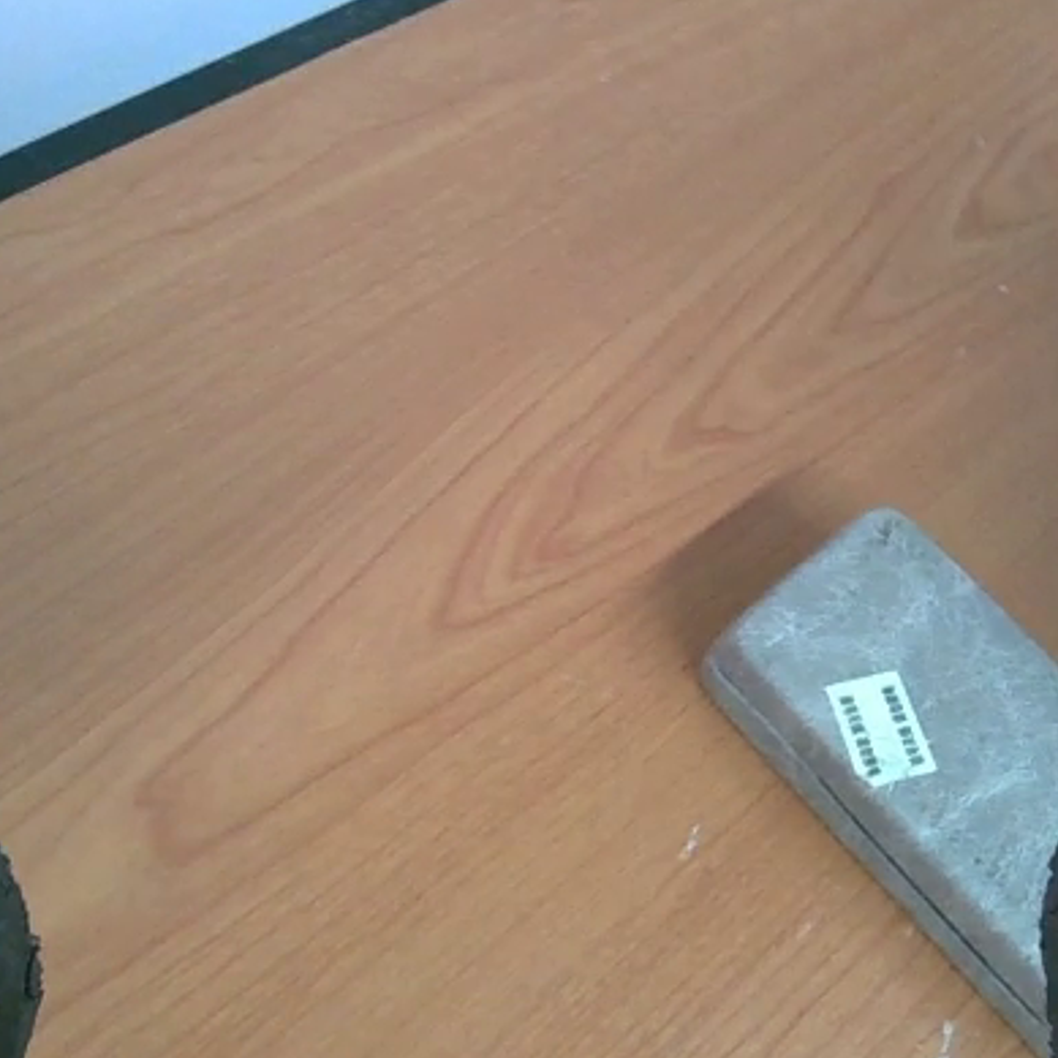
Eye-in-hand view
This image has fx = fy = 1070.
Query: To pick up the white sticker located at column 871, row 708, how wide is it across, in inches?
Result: 0.7in
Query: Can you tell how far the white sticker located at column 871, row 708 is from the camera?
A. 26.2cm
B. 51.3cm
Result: A
